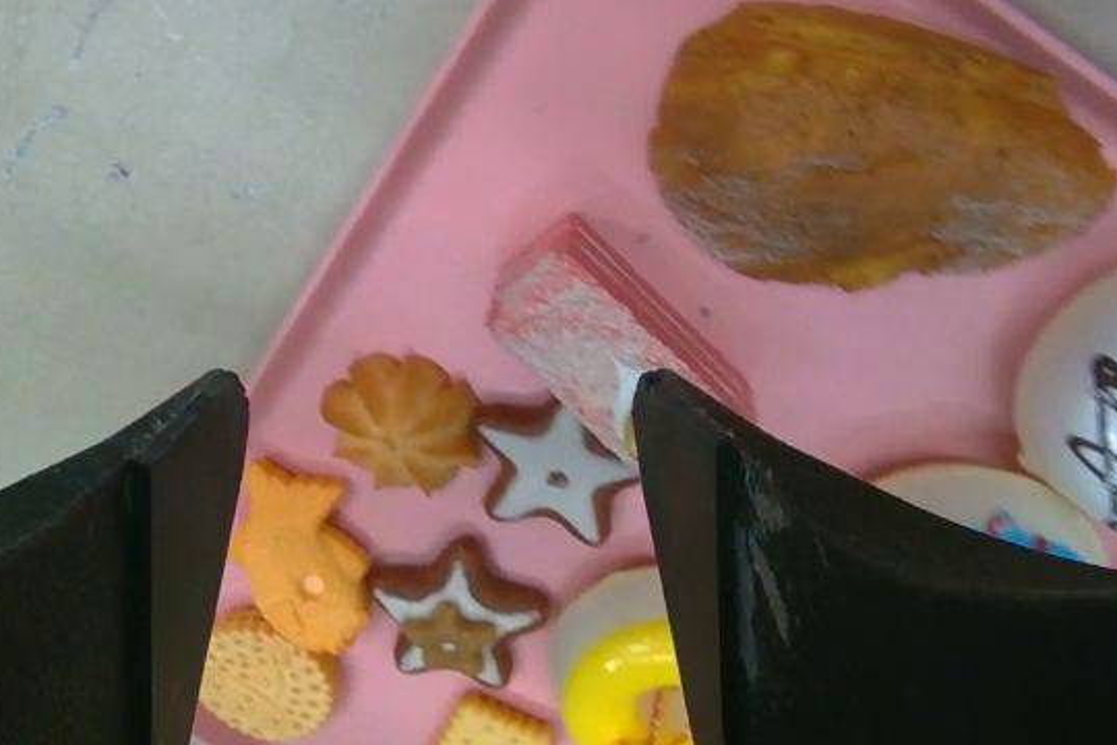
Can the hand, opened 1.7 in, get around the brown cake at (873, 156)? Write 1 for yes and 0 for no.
0
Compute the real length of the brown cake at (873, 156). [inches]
3.9 in
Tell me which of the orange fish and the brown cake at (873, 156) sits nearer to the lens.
The brown cake
